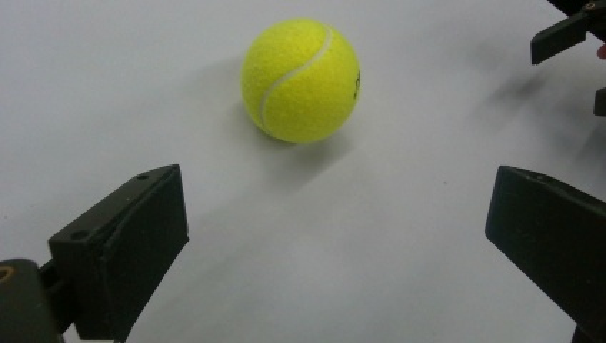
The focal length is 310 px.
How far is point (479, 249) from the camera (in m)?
0.198
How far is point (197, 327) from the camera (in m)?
0.138
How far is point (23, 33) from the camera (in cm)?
18.1
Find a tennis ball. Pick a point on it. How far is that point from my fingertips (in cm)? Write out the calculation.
Where the fingertips would meet: pixel (330, 177), depth ≈ 11.2 cm
Tennis ball: pixel (300, 80), depth ≈ 14.4 cm
Forward = object depth − fingertip depth = 14.4 − 11.2 = 3.2 cm
Right of the fingertips ≈ -1.1 cm
Down from the fingertips ≈ -4.4 cm
Distance = √(forward² + right² + down²) = √(3.2² + (-1.1)² + (-4.4)²) = 5.6 cm
